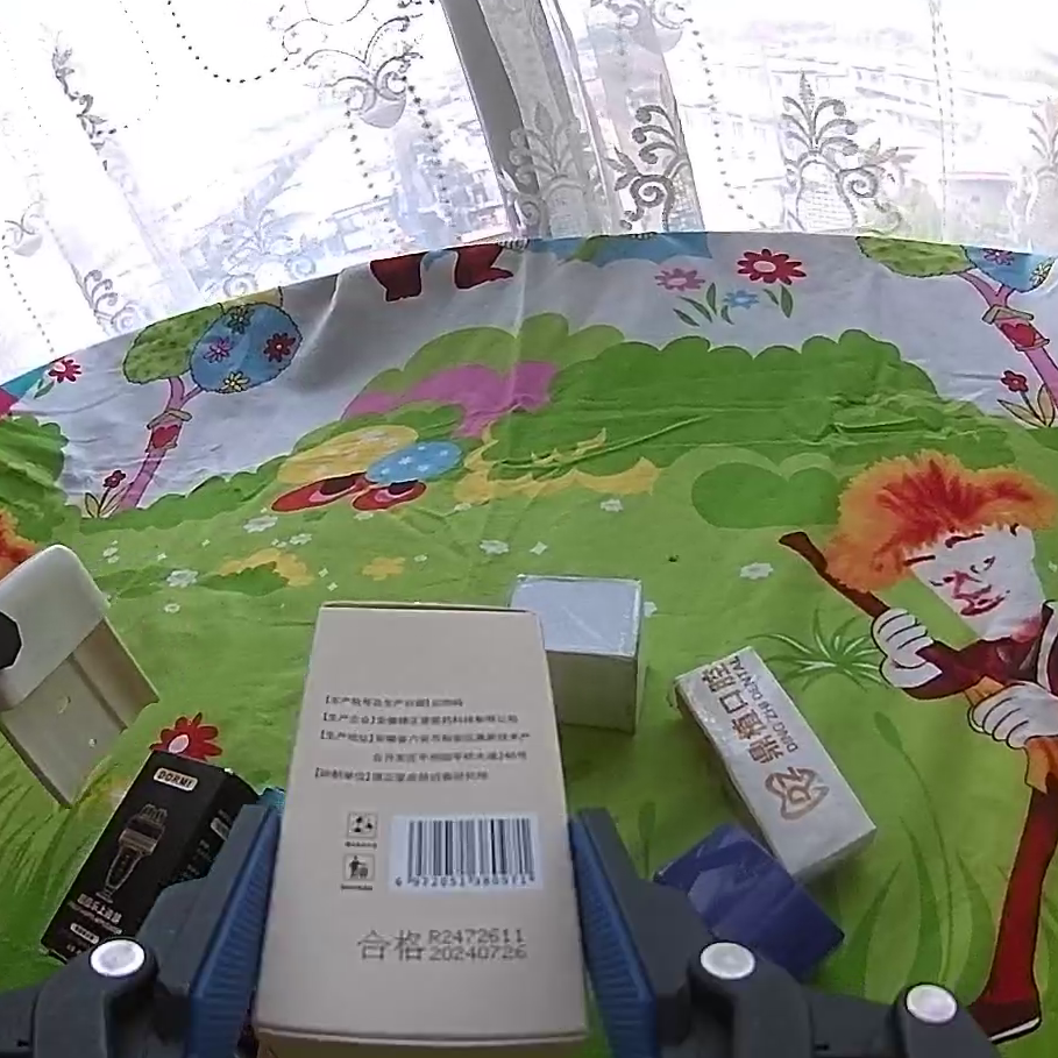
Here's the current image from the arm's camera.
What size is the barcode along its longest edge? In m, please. Best guess, 0.021 m.
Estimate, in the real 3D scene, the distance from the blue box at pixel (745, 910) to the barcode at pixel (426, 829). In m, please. I get 0.099 m.
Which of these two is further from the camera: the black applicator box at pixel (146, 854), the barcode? The farther one is the black applicator box.
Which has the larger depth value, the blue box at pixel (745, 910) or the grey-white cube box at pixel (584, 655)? The grey-white cube box is the more distant one.
